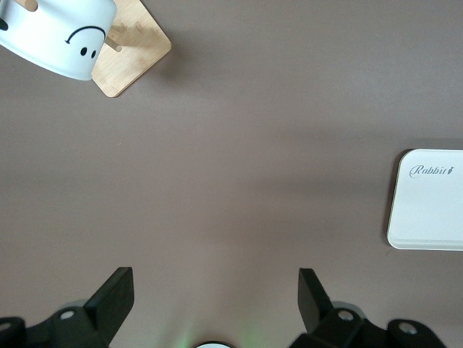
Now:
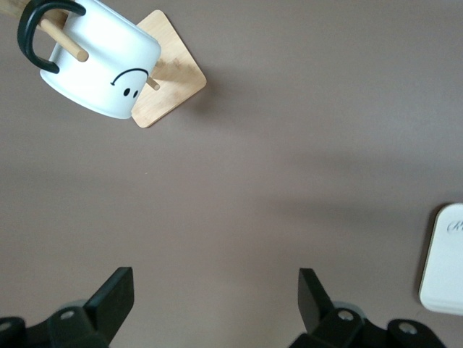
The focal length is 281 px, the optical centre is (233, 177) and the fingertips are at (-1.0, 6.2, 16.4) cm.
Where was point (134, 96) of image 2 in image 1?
[93, 57]
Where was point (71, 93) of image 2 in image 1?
[24, 51]
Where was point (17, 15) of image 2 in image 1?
out of view
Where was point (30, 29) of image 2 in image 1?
out of view
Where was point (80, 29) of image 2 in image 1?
out of view
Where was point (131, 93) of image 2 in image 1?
[88, 52]
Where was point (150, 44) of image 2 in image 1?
[104, 1]
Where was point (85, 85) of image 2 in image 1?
[38, 42]
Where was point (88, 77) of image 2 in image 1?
[41, 34]
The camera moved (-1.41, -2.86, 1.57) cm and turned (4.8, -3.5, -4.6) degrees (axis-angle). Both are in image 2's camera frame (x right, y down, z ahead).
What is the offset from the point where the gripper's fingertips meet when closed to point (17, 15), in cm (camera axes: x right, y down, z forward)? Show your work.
Match in image 1: out of view, so can't triangulate
Depth ≈ 23.4 cm
Right of the camera = (x − centre x) × depth ÷ focal length = (17 − 233) × 23.4 ÷ 281 = -18.0 cm
Down from the camera = (y − centre y) × depth ÷ focal length = (15 − 177) × 23.4 ÷ 281 = -13.5 cm
From the fingertips = (right, down, depth) − fingertips = (-18.0, -13.5, 23.4) − (-1.0, 6.2, 16.4) = (-17.0, -19.7, 7.0) cm
Would closing now pinch that exact spot? no
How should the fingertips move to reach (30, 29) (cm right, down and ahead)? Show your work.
Match in image 1: out of view, so can't triangulate
Depth ≈ 22.6 cm
Right of the camera ≈ -16.5 cm
Down from the camera ≈ -12.0 cm
From the fingertips = (right, down, depth) − fingertips = (-16.5, -12.0, 22.6) − (-1.0, 6.2, 16.4) = (-15.5, -18.2, 6.2) cm
Would closing now pinch that exact spot? no
